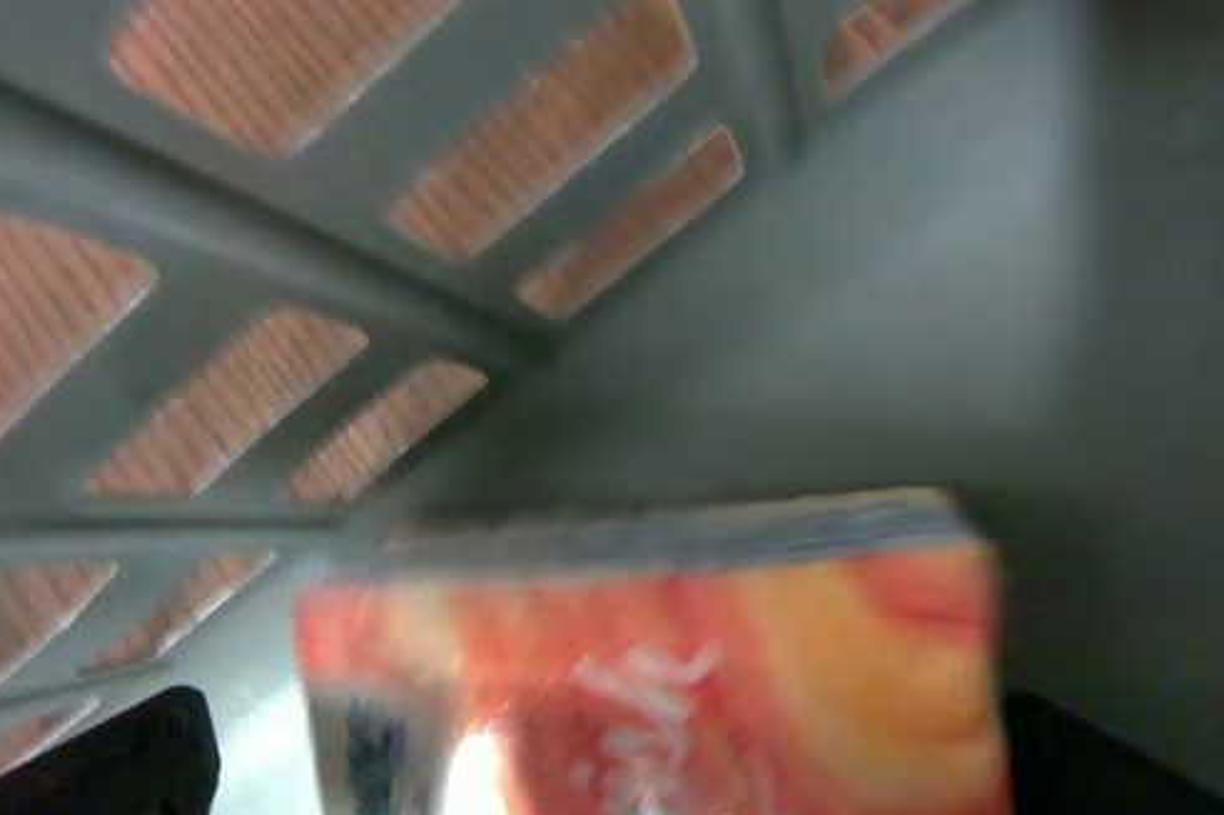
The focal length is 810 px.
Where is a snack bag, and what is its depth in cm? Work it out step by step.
Pixel: (651, 706)
Edge pixels: (317, 750), (992, 690)
Apparent size = sqrt((992 - 317)**2 + (750 - 690)**2) = 678 px
Real size ~ 6.2 cm
Distance from the camera = focal length * real size / apparent size = 810 * 6.2 / 678 = 7.4 cm
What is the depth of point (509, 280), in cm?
8.0
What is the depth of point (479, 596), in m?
0.07
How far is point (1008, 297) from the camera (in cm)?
9.4
